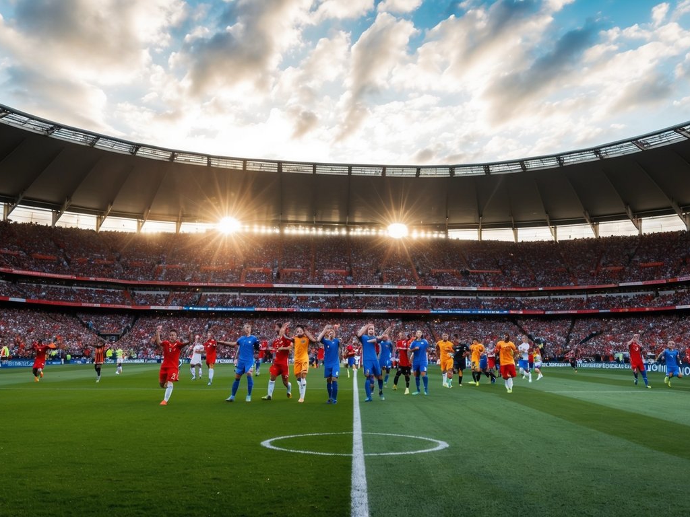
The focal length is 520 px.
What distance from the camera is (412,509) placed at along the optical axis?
4660 mm

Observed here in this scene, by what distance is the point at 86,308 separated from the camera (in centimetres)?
5715

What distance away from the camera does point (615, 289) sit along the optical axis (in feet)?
199

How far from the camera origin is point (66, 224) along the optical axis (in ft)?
201

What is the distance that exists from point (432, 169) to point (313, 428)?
47896mm

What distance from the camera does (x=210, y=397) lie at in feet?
53.9

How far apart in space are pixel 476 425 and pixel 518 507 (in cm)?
598

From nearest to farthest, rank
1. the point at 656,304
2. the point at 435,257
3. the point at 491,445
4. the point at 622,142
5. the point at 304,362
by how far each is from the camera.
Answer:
the point at 491,445 → the point at 304,362 → the point at 622,142 → the point at 656,304 → the point at 435,257

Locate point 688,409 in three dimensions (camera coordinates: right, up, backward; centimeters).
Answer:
(917, -405, -1440)

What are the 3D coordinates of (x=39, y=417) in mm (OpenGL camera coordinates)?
(-6818, -3540, -11157)

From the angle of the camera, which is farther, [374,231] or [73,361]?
[374,231]

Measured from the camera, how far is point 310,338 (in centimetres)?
1432

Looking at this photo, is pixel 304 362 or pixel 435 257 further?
pixel 435 257

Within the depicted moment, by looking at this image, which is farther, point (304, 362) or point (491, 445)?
point (304, 362)

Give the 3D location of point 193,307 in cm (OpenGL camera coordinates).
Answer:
(-1762, -573, -5894)

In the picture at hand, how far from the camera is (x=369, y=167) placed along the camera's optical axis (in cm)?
5487

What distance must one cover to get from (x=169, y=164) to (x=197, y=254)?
16.0 m

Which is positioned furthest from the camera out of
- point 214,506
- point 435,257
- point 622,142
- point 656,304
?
point 435,257

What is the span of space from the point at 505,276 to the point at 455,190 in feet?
43.4

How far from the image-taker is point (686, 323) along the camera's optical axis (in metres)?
53.1

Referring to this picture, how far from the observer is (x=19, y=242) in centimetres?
5510

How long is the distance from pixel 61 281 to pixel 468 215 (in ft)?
162

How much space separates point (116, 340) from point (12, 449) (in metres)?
52.0
